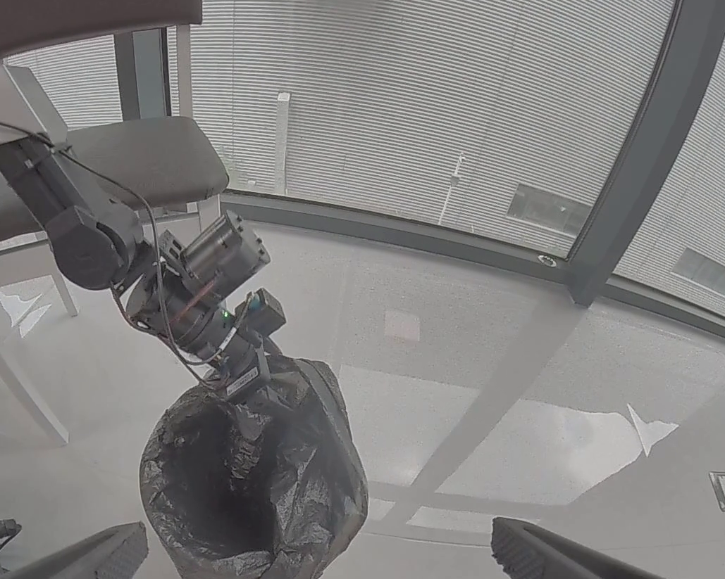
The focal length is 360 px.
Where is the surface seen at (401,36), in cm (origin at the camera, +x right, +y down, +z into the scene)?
(11.9, -69.6, 91.6)

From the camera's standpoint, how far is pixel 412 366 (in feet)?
2.65

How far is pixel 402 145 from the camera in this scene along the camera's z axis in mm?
1098

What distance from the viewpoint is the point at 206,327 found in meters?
0.28

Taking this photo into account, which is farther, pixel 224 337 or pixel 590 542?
pixel 590 542

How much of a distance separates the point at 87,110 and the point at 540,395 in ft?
5.28

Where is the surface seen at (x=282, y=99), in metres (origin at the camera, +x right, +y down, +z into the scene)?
(-0.227, -0.577, 1.028)

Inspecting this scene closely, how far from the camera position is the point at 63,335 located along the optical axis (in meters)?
0.67

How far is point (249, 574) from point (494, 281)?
1095 millimetres

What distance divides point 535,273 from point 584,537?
2.828ft

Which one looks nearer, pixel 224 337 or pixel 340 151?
pixel 224 337

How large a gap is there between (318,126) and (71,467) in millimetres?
1075

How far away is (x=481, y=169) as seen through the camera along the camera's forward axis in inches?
44.15

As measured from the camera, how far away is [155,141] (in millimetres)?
464

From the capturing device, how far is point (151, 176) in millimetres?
361

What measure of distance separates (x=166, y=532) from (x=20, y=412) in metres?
0.55

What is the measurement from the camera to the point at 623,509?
0.60 meters

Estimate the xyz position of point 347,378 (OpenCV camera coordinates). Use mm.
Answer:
(-30, 187, 750)

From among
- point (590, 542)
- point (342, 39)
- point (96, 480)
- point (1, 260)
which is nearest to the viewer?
point (1, 260)

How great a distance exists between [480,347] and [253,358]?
27.96 inches

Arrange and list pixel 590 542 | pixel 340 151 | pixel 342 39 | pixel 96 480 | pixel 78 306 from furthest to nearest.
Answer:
1. pixel 340 151
2. pixel 342 39
3. pixel 78 306
4. pixel 590 542
5. pixel 96 480

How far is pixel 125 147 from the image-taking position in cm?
43.3

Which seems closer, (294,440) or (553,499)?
(294,440)
